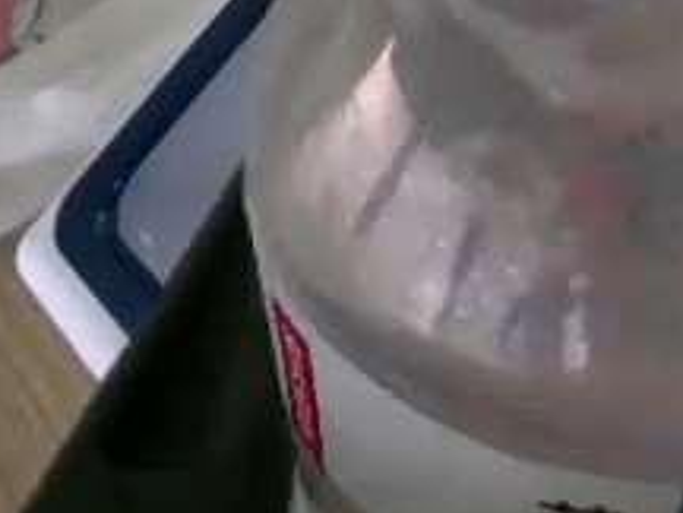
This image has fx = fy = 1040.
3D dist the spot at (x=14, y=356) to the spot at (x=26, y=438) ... 1 in
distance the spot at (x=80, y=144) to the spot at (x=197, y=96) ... 3 in
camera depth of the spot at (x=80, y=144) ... 11 in
